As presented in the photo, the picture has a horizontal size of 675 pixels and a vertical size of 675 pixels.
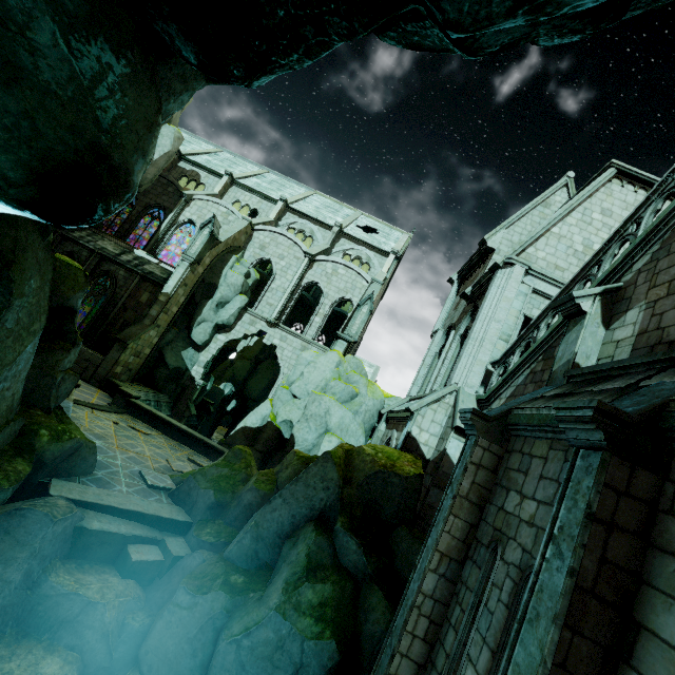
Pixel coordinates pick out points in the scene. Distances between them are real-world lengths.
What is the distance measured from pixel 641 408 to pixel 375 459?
21.9ft

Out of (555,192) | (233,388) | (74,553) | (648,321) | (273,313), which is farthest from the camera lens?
(233,388)

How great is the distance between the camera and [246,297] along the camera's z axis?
26.1 meters

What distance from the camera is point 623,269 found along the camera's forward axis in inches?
286

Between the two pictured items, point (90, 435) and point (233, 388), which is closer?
point (90, 435)

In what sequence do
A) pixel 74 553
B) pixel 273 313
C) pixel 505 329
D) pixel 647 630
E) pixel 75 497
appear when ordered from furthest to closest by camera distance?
pixel 273 313
pixel 505 329
pixel 75 497
pixel 74 553
pixel 647 630

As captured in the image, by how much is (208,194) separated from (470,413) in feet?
103

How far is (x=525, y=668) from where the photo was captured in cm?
317

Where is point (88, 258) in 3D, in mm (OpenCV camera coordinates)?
(-16987, -5351, 22984)

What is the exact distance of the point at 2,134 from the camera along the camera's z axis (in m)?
3.99

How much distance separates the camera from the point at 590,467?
3.57m

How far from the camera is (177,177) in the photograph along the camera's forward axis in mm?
33156

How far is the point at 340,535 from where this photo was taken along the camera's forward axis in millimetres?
7727

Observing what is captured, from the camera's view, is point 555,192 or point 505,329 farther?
point 555,192

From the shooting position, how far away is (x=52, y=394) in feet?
31.0

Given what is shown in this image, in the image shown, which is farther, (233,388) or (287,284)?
(233,388)

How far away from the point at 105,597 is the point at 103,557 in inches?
45.5

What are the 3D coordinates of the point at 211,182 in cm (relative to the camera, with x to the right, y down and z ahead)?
(-1237, -1517, 3312)

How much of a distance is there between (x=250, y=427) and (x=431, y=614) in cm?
1498

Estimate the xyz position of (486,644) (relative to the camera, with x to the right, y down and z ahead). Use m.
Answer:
(2.01, 4.13, 4.54)

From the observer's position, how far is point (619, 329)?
6570 millimetres

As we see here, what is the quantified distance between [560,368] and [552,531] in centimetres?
438

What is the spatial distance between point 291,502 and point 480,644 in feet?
16.3
